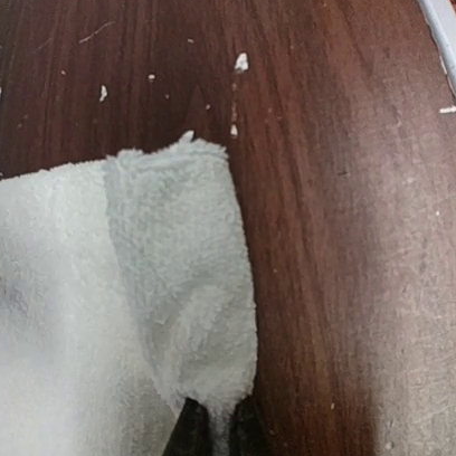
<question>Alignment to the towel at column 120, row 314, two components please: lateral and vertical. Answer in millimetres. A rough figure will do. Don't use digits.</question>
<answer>Thirty-one millimetres left; fourteen millimetres up</answer>
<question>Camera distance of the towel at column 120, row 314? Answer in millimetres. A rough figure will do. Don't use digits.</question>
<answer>One hundred eleven millimetres</answer>
